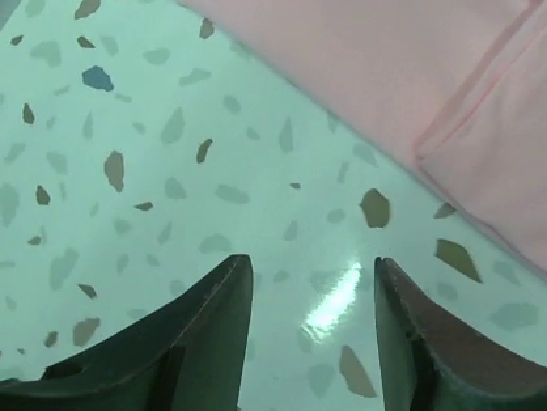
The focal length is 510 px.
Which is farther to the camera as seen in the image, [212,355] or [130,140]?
[130,140]

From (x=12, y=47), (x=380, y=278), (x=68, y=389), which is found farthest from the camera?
(x=12, y=47)

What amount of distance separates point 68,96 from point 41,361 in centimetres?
15.0

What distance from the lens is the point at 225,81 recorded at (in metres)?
0.270

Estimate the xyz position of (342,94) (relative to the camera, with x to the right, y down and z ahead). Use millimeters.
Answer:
(34, -55, 248)

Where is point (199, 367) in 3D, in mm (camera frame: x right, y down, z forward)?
(-13, 28, 92)

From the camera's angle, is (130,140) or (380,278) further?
(130,140)

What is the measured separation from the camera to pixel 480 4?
22.6cm

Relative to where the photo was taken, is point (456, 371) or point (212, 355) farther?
point (212, 355)

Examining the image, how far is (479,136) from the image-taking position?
226 mm

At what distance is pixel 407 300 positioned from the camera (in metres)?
0.104

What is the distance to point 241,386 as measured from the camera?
0.870ft

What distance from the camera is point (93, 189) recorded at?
0.971 ft

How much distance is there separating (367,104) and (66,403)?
0.216m

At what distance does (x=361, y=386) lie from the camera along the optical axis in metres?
0.245

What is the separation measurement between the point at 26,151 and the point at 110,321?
0.362ft

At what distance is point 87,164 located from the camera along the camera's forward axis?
0.298 m

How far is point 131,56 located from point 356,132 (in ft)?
0.441

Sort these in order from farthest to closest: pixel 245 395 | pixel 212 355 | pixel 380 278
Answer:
pixel 245 395
pixel 380 278
pixel 212 355

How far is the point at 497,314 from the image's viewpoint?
22.4 cm

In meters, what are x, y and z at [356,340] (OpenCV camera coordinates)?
(0.040, 0.065, 0.246)

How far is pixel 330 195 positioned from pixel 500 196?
81mm

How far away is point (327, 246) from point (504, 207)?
8.6 cm
